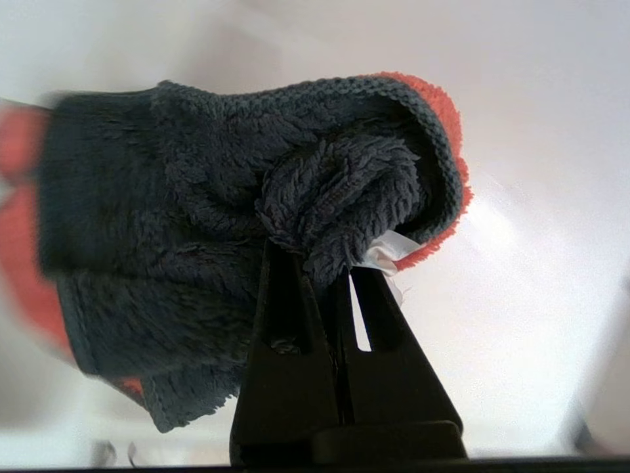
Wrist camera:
I'm wondering how far the surface at (599, 33) is from the surface at (441, 357). Round it. Use a full sentence.

The segment joining the surface at (441, 357) and the surface at (599, 33) has a length of 0.23 meters.

Tell me which of the surface at (599, 33) and the surface at (538, 318) sits nearer to the lens. Use a full sentence.

In this photo, of the surface at (599, 33) and the surface at (538, 318), the one closer to the camera is the surface at (599, 33).

How far is the surface at (480, 185) from where the picture was taken? Round it. Use a full sentence.

From the viewpoint of this photo, the surface at (480, 185) is 0.27 meters away.

what is distance between the surface at (548, 396) and the surface at (538, 318)
Round it. Use a full sentence.

Taking depth into account, the surface at (548, 396) and the surface at (538, 318) are 0.08 meters apart.

Which is nearer to the camera, would you say: the surface at (469, 51) or the surface at (478, 432)? Use a full sentence.

Comparing how far the surface at (469, 51) and the surface at (478, 432) are from the camera, the nearer is the surface at (469, 51).

Estimate, in the real 3D scene, the distance from the surface at (480, 185) to the surface at (478, 432). Round it. Use a full sentence.

A string stretched from the surface at (480, 185) to the surface at (478, 432) would measure 0.19 meters.

